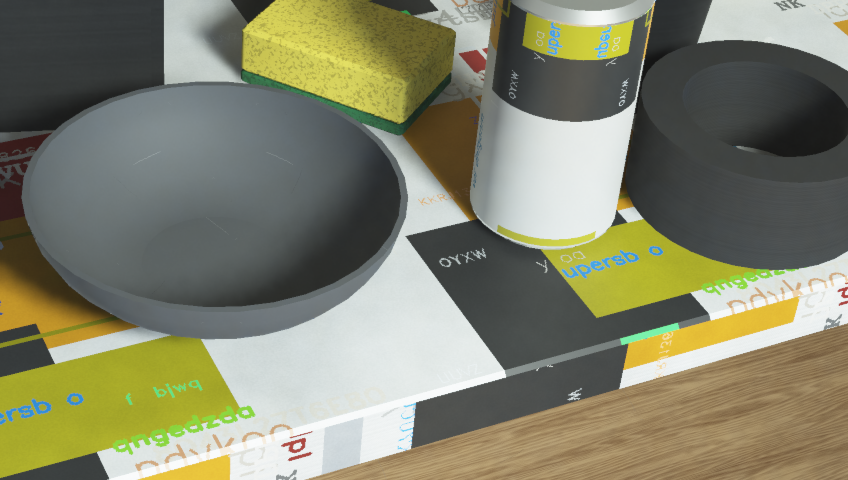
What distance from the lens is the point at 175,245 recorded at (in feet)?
2.530

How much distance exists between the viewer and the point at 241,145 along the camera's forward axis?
0.805 m

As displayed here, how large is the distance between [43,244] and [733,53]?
1.110 ft

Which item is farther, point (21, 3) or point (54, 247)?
point (21, 3)

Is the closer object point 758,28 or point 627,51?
point 627,51

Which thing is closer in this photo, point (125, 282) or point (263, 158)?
point (125, 282)

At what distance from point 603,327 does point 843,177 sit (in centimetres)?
12.3

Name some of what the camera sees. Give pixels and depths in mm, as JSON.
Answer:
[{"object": "bowl", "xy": [214, 207], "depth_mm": 793}]

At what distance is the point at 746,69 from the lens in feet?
2.774

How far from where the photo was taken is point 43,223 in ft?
2.411

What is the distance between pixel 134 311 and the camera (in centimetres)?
68.7

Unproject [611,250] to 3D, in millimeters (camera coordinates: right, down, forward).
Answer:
(83, 5, 800)

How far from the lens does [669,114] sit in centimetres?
80.2

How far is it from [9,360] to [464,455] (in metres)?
0.898

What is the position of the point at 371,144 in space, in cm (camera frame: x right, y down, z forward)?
(-2.3, -4.1, 77.7)

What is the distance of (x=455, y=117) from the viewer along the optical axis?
0.872 meters

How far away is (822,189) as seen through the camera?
77.4 cm

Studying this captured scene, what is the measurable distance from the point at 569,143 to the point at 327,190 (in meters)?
0.110
